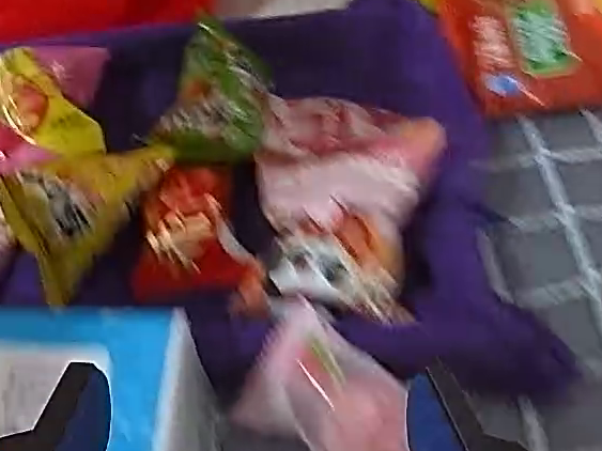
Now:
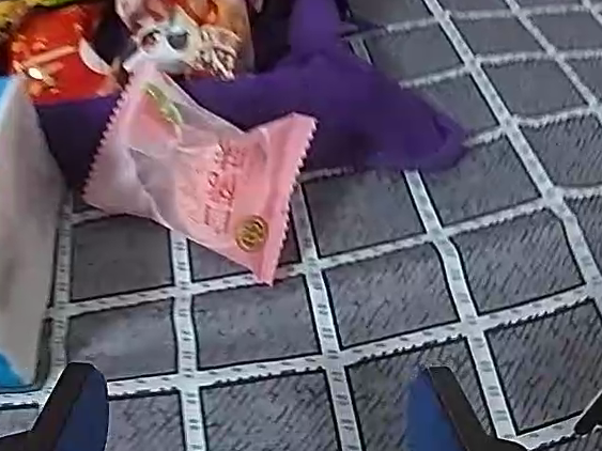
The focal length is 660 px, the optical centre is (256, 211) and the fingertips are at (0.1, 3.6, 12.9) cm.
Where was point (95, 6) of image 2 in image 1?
[229, 169]
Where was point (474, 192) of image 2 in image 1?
[575, 421]
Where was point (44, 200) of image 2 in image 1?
[200, 424]
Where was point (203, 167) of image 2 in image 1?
[358, 422]
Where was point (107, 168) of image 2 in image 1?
[259, 395]
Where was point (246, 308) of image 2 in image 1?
out of view
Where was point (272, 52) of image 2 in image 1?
[415, 274]
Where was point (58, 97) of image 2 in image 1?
[196, 282]
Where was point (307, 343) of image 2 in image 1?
out of view
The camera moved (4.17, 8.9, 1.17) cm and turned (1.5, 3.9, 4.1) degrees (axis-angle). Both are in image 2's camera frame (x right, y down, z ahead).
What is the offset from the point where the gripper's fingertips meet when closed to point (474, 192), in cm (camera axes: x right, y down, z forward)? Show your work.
Same point in image 1: (575, 421)
Lens distortion: too large to triangulate
Depth ≈ 22.0 cm
Right of the camera ≈ 7.6 cm
Down from the camera ≈ -0.6 cm
Offset = (right, down, depth) - fingertips = (7.6, -0.6, 22.0) - (0.1, 3.6, 12.9) = (7.5, -4.2, 9.1) cm
If I closed now, would that point be between the fingertips? no
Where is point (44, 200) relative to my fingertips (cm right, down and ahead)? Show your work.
Same point in image 1: (200, 424)
Lens distortion: small
Corrected for the turn = (200, 424) rotated by (-1.5, -3.9, -4.1) degrees = (170, 450)
Shift in y = 450 - 200 = 250 px
Pixels from centre = 450 - 211 = 239 px
Depth = (focal length · move down - pixels from centre · move ahead) / shift = (660 · 8.9 - 239 · 1.17) / 250 = (5874 - 279.63) / 250 = 5594.37 / 250 = 22.4 cm
Right of the camera ≈ -7.5 cm
Down from the camera ≈ -0.4 cm
Offset = (right, down, depth) - fingertips = (-7.5, -0.4, 22.4) - (0.1, 3.6, 12.9) = (-7.6, -4.0, 9.5) cm
If I closed now, would that point be between the fingertips? no
